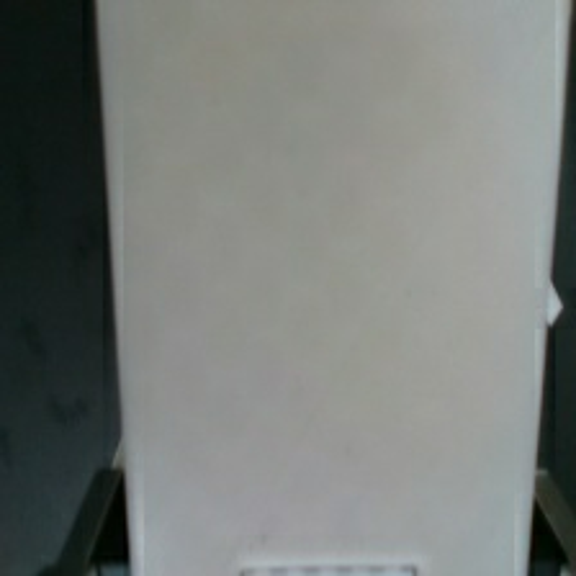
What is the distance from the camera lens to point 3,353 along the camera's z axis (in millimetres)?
220

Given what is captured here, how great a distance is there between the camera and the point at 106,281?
0.22 meters

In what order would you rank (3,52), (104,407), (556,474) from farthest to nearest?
(556,474) > (104,407) > (3,52)

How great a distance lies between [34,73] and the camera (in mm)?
202

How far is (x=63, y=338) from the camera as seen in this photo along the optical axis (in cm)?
22.2

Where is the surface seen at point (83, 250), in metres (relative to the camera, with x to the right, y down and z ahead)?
(-0.111, -0.010, 0.217)

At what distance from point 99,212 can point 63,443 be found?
79 mm

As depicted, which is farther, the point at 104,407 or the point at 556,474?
the point at 556,474

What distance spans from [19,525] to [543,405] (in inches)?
12.57

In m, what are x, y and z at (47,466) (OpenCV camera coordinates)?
(-0.139, 0.059, 0.231)

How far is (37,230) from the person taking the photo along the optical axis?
21.3cm

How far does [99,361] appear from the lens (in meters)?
0.23

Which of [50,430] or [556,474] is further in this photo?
[556,474]

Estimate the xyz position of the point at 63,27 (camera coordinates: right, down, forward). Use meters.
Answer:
(-0.113, -0.071, 0.201)

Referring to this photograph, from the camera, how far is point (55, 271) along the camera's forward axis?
21.6 cm

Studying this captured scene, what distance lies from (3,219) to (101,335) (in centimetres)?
5.8

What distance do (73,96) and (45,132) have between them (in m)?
0.02

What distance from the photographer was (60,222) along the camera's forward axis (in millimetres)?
213

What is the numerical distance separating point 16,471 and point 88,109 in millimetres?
124

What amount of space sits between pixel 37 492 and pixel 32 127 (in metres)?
0.12

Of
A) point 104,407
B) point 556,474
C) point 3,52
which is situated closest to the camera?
point 3,52

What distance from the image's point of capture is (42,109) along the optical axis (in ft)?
0.67

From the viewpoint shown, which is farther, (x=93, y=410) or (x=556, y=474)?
(x=556, y=474)
